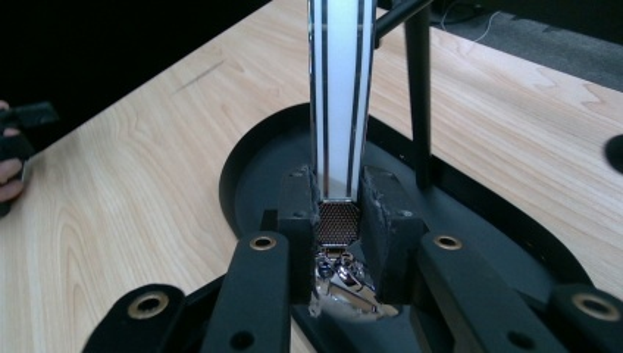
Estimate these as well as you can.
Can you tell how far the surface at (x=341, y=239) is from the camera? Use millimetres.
About 106 mm
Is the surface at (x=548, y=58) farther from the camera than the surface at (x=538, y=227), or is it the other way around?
The surface at (x=548, y=58)
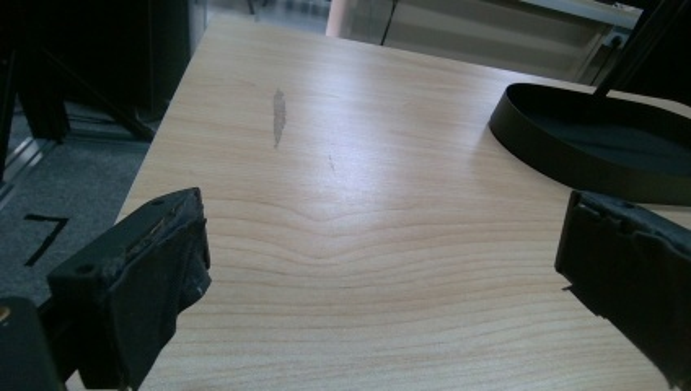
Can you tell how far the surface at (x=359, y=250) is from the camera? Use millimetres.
About 175 mm
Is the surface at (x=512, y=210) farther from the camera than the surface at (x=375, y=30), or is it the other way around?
The surface at (x=375, y=30)
